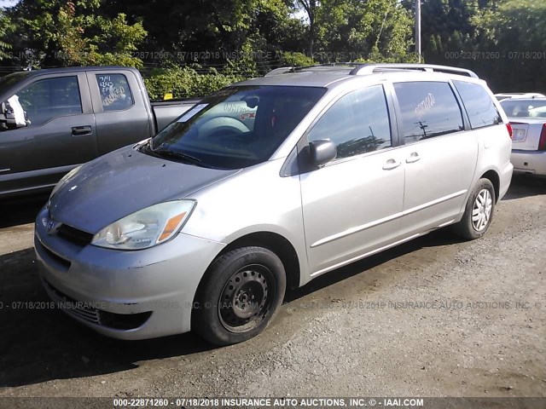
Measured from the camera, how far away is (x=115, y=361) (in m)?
3.22

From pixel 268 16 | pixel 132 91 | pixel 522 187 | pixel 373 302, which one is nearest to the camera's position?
pixel 373 302

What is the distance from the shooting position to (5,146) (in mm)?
5680

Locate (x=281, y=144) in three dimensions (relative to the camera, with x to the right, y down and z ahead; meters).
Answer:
(0.06, -0.42, 3.58)

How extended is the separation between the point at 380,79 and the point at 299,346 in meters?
2.30

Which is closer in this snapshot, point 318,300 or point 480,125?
point 318,300

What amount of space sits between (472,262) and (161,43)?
18984 mm

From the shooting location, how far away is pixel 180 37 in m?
21.5

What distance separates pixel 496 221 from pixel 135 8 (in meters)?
18.9

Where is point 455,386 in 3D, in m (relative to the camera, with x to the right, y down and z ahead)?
(1.09, 1.08, 3.01)

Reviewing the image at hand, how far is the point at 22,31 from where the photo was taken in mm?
15359

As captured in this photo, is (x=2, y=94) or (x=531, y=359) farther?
(x=2, y=94)

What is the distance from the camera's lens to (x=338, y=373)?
3109 mm

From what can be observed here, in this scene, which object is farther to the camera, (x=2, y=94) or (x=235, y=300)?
(x=2, y=94)

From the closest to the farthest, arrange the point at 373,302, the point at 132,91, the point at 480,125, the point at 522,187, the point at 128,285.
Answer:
1. the point at 128,285
2. the point at 373,302
3. the point at 480,125
4. the point at 132,91
5. the point at 522,187

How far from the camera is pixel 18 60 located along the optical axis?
50.2 ft

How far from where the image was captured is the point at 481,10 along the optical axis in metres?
35.1

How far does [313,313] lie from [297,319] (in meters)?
0.16

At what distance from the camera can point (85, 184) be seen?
3621mm

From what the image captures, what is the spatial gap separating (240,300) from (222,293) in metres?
0.19

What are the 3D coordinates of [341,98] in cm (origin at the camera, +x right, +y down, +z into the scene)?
(53, -82, 392)

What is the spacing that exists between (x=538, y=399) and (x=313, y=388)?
4.26ft

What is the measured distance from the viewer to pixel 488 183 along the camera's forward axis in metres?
5.36
